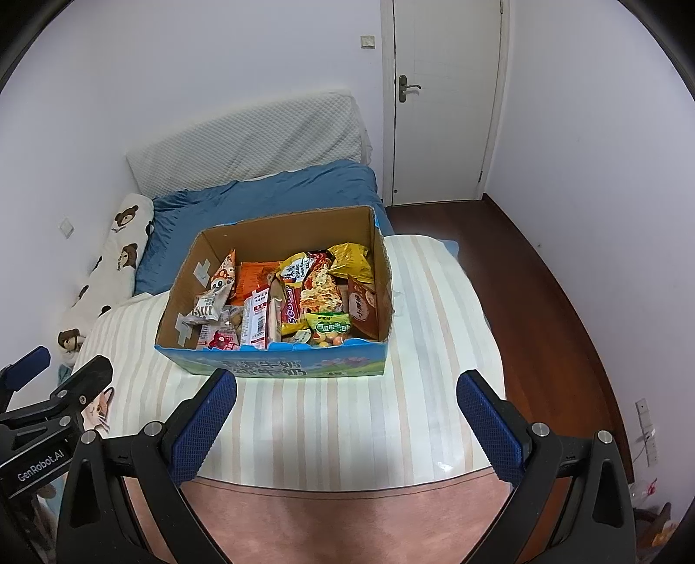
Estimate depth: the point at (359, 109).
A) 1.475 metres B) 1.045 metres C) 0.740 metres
A) 1.475 metres
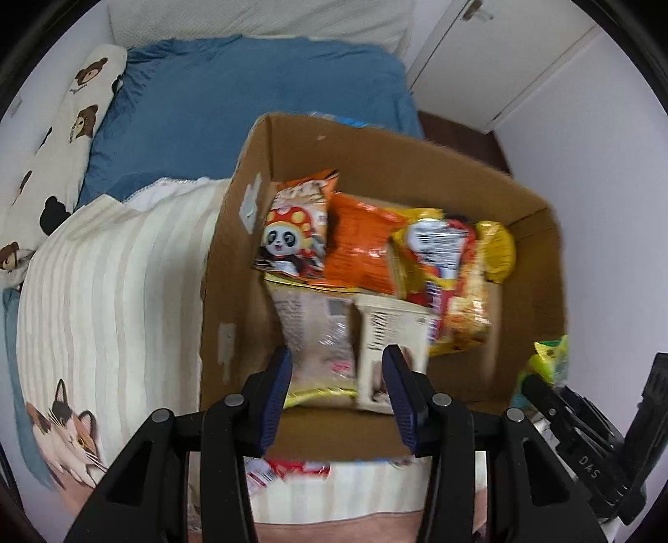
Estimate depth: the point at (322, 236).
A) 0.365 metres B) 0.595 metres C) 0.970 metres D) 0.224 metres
D) 0.224 metres
